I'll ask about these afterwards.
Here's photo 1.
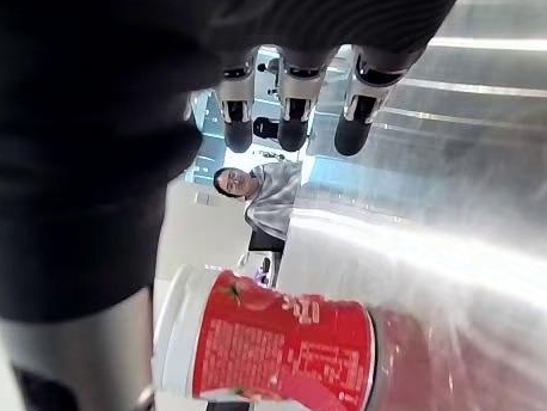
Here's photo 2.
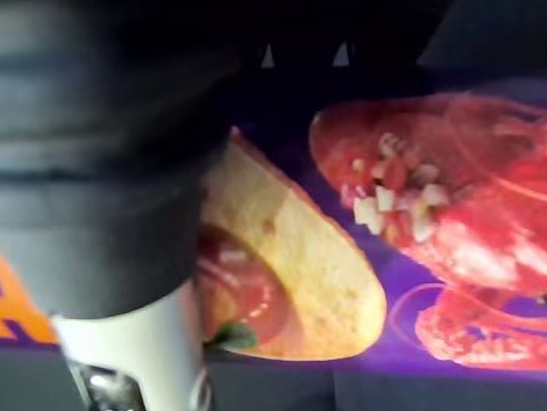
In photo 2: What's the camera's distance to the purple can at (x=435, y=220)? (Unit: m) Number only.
0.071
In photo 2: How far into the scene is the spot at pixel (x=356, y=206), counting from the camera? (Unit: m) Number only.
0.073
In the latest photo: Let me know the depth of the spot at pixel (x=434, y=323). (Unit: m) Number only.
0.078
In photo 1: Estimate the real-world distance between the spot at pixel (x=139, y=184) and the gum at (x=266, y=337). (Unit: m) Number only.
0.117
